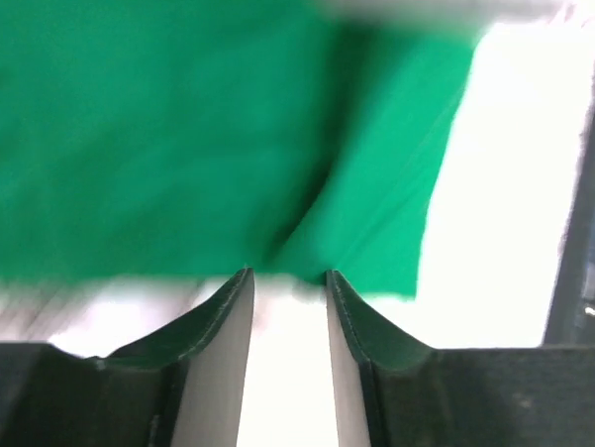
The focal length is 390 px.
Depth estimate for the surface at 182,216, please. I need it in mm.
about 157 millimetres
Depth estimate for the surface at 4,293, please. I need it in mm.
about 133 millimetres
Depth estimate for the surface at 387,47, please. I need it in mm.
about 167 millimetres
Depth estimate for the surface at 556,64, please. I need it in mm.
about 271 millimetres
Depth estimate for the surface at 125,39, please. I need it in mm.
about 134 millimetres
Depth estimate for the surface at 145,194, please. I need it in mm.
about 147 millimetres
